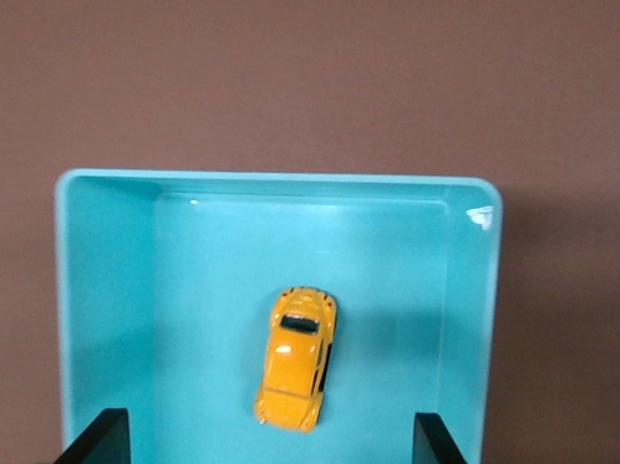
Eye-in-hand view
### What does the arm have to do, in the gripper's frame, to bring its fingertips to the turquoise bin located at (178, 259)? (in cm) Round it. Tell me briefly.
Should be 8 cm left, 4 cm up and 21 cm forward.

### Project the fingertip-to-yellow beetle car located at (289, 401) vector onto the approach axis: how long is it? (in cm) Round it. Answer in a sentence.
It's 17 cm.

### Does the ray from the fingers go within 2.8 cm of the yellow beetle car?
No

